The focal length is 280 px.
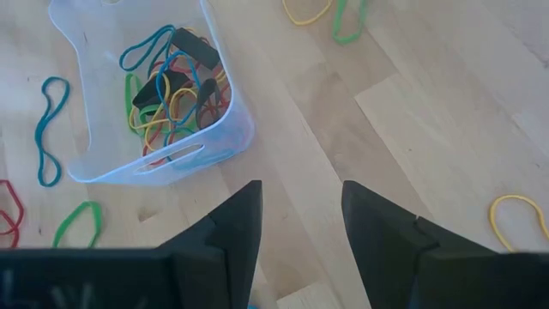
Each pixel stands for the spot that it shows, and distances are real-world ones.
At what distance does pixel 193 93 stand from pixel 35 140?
0.211 metres

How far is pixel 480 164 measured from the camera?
0.217 metres

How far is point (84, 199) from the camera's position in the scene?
0.942 ft

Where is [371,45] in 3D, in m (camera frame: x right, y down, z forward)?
(0.094, -0.104, 0.264)

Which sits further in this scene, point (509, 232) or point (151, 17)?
point (151, 17)

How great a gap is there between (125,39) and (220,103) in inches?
6.67

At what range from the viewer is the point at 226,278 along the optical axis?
6.1 centimetres

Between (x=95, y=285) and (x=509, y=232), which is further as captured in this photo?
(x=509, y=232)

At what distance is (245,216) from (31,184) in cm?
34.9

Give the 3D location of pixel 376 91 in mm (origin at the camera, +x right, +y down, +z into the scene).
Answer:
(93, -57, 252)

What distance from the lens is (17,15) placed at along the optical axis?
1.292 feet

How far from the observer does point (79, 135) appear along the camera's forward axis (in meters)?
0.312

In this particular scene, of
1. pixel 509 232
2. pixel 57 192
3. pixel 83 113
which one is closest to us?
pixel 509 232

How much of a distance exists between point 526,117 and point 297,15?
0.734 ft

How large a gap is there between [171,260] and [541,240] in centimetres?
26.3

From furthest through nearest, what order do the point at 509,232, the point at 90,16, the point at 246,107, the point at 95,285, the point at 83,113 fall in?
the point at 90,16 > the point at 83,113 > the point at 246,107 > the point at 509,232 > the point at 95,285

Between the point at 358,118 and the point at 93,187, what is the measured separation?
0.275 meters

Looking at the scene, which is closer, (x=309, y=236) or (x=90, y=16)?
(x=309, y=236)

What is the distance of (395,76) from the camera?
25.1cm

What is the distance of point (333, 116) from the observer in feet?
0.832

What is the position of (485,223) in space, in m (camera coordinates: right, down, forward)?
(0.159, 0.051, 0.206)

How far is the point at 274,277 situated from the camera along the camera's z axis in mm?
227

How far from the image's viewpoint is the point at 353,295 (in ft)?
0.694
